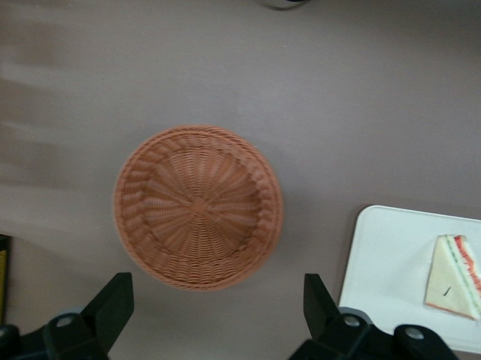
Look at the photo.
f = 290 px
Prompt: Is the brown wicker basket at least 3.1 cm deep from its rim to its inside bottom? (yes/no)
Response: Yes.

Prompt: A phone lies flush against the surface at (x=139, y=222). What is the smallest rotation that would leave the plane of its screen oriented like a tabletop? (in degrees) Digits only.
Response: 52

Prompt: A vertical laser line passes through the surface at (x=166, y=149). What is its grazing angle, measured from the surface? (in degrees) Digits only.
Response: 32

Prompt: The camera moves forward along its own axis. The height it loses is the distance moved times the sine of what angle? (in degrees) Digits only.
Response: 82

